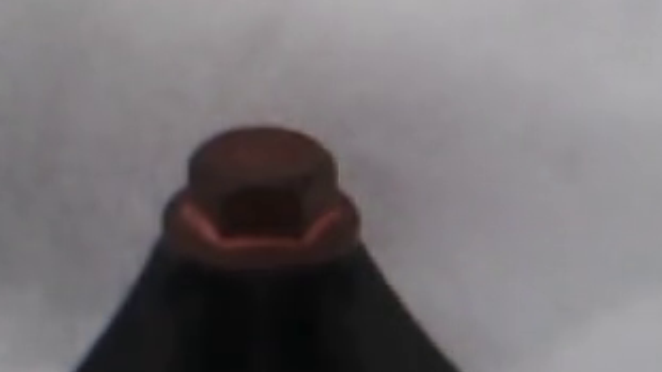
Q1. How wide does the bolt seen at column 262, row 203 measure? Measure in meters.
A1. 0.017 metres

